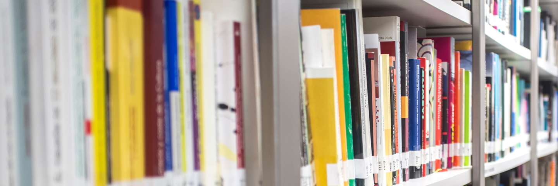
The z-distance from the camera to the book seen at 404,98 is 1055 millimeters.
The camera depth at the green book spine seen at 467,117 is 1309 millimeters.
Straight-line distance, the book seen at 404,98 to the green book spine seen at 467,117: 334 millimeters.
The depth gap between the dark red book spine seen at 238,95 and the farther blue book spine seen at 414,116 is 404 millimeters.
